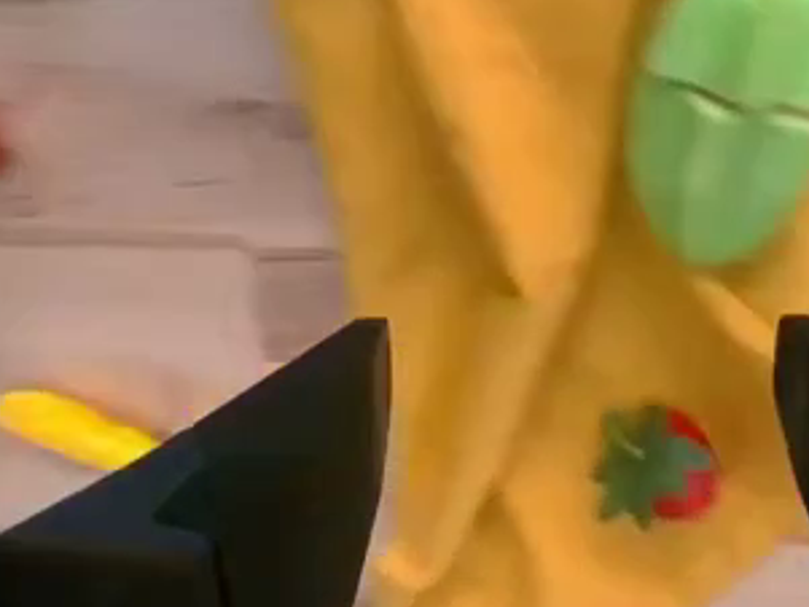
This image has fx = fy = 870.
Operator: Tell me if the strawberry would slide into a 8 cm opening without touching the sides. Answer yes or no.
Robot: yes
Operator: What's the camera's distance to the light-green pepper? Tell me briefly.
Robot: 21.7 cm, roughly.
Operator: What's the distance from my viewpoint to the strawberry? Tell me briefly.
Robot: 25.2 cm or so.
